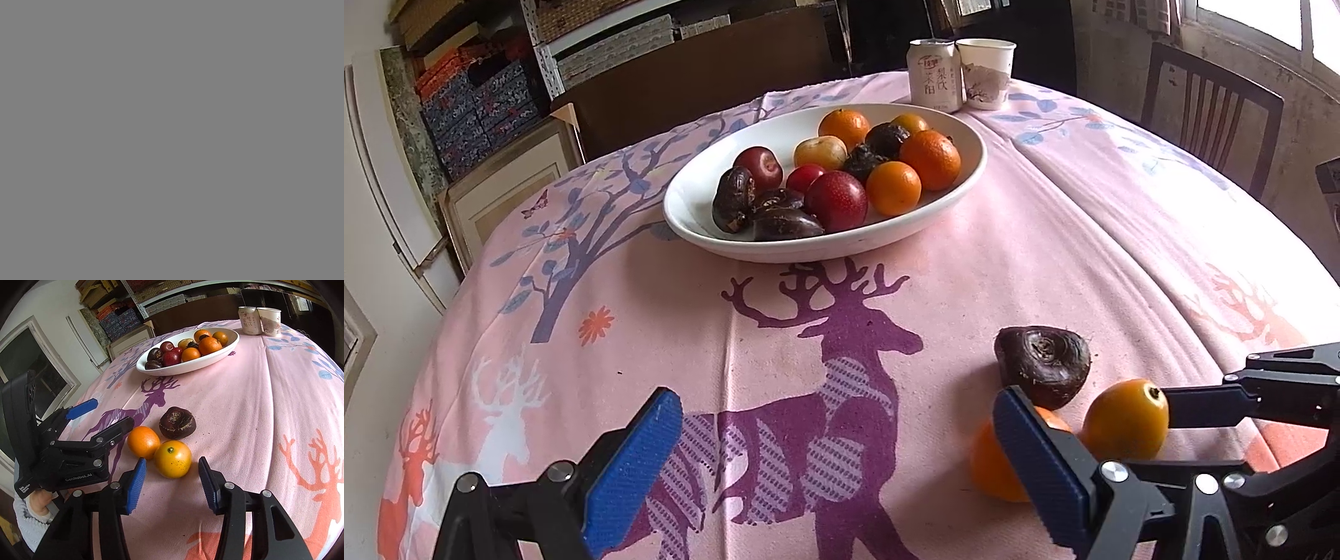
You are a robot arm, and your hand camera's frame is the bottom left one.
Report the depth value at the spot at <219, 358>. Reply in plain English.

From where the picture was taken, the spot at <219, 358> is about 20.0 cm away.

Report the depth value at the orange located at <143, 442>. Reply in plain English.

From where the picture was taken, the orange located at <143, 442> is about 14.0 cm away.

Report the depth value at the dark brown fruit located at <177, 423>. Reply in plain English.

From where the picture was taken, the dark brown fruit located at <177, 423> is about 14.4 cm away.

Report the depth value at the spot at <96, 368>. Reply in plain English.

From where the picture was taken, the spot at <96, 368> is about 122.7 cm away.

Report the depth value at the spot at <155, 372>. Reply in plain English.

From where the picture was taken, the spot at <155, 372> is about 22.3 cm away.

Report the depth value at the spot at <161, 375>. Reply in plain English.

From where the picture was taken, the spot at <161, 375> is about 23.1 cm away.

